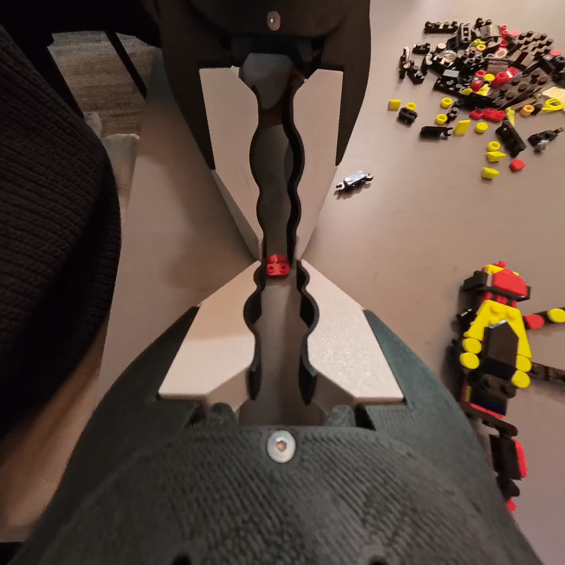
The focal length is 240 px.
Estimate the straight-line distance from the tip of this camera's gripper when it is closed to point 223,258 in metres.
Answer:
0.044

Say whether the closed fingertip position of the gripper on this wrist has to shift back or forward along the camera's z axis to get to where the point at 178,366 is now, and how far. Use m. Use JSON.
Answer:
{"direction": "back", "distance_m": 0.082}

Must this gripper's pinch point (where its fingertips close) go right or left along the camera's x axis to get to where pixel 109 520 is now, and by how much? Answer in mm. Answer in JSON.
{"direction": "left", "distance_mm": 29}

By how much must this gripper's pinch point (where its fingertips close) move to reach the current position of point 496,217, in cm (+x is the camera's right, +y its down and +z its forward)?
(15.1, -3.2, 1.5)

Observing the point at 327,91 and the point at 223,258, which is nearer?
the point at 327,91

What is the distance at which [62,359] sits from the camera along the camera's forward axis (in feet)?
0.544

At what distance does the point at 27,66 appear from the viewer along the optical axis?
0.475ft

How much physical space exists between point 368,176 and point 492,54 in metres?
0.173

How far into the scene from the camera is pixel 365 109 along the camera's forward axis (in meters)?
0.203

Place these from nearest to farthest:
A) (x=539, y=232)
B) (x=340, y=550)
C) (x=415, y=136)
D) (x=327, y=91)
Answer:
(x=340, y=550), (x=327, y=91), (x=539, y=232), (x=415, y=136)

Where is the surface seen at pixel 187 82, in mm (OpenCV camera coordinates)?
(-42, -88, 104)

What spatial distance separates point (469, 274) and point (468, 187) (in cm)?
6.9

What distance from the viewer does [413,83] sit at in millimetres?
208

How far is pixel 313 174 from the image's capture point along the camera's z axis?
13.0cm

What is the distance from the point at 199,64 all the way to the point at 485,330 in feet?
0.620

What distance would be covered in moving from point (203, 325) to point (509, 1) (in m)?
0.419

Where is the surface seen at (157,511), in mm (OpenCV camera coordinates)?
(-22, 40, 41)

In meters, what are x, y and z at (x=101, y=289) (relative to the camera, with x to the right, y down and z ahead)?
(-0.139, 0.006, 0.182)

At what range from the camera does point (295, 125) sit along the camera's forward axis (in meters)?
0.118

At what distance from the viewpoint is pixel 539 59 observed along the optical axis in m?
0.190

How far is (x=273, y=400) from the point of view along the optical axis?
0.138 meters

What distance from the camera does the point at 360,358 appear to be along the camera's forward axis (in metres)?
0.074

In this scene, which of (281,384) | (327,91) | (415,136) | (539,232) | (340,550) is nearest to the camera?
(340,550)

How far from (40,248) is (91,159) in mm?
76

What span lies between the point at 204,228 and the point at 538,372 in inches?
8.66

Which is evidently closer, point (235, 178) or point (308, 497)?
point (308, 497)

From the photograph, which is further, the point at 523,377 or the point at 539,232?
the point at 539,232
